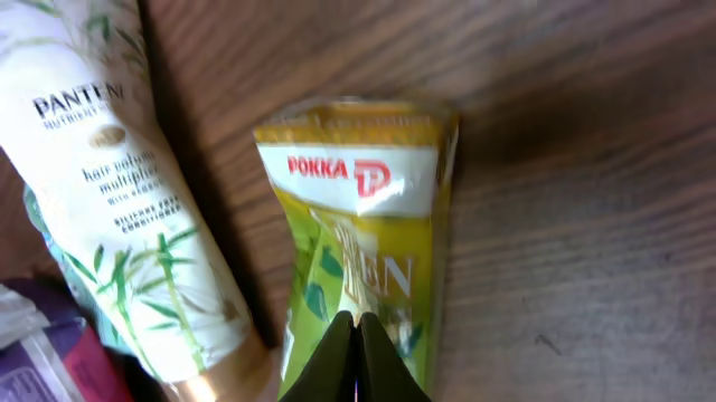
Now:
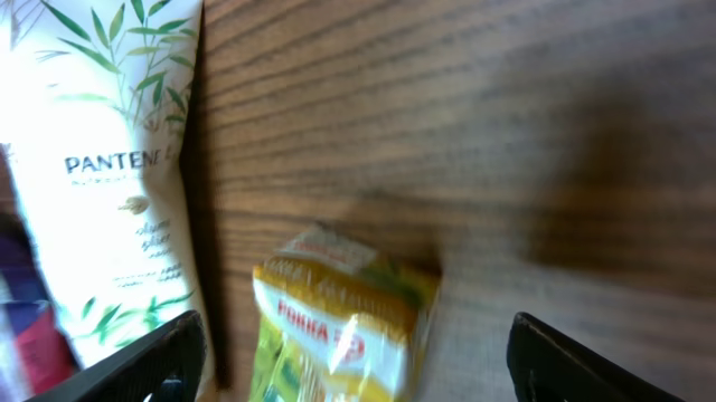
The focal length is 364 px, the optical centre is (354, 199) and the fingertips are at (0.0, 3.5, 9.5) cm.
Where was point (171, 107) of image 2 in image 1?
[125, 46]
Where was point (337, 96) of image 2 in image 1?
out of view
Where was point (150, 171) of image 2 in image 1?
[119, 104]
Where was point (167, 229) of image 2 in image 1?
[152, 161]
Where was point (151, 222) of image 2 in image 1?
[133, 153]
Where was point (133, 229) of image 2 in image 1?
[117, 162]
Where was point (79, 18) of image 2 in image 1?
out of view
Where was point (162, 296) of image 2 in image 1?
[169, 232]
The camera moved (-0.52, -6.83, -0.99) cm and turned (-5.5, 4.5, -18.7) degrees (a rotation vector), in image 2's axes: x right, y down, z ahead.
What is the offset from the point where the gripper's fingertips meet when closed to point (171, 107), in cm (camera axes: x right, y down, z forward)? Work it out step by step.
Same point in image 1: (125, 46)
Lens distortion: small
Corrected for the turn = (125, 46) rotated by (5.5, -4.5, 18.7) degrees = (144, -85)
Parallax in y = -85 − 107 = -192 px
Pixels from centre = -85 − 199 = -284 px
Depth = (focal length × move down − pixels from centre × move ahead) / parallax = (364 × (-6.83) − (-284) × (-0.99)) / (-192) = (-2486.12 − 281.16) / (-192) = -2767.28 / (-192) = 14.4 cm
Right of the camera = (x − centre x) × depth / focal length = (171 − 354) × 14.4 / 364 = -7.2 cm
Down from the camera = (y − centre y) × depth / focal length = (107 − 199) × 14.4 / 364 = -3.6 cm
Offset = (right, down, depth) − fingertips = (-7.2, -3.6, 14.4) − (0.0, 3.5, 9.5) = (-7.2, -7.1, 4.9) cm
Between the fingers? no
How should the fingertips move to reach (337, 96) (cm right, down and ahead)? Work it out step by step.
Same point in image 1: out of view, so can't triangulate
Estimated depth ≈ 12.9 cm
Right of the camera = (x − centre x) × depth / focal length = (337 − 354) × 12.9 / 364 = -0.6 cm
Down from the camera = (y − centre y) × depth / focal length = (96 − 199) × 12.9 / 364 = -3.7 cm
Offset = (right, down, depth) − fingertips = (-0.6, -3.7, 12.9) − (0.0, 3.5, 9.5) = (-0.6, -7.2, 3.4) cm
Between the fingers? no
